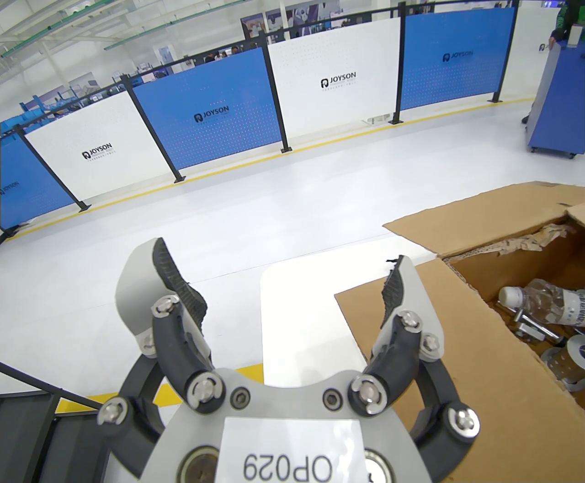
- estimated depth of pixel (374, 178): 1.88 metres.
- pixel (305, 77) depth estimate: 2.26 metres.
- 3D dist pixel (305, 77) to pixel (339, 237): 1.92 metres.
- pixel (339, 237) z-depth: 1.44 metres.
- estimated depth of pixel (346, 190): 1.83 metres.
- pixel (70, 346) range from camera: 1.20 metres.
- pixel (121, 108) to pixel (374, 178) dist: 2.66 metres.
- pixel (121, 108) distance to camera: 2.18 metres.
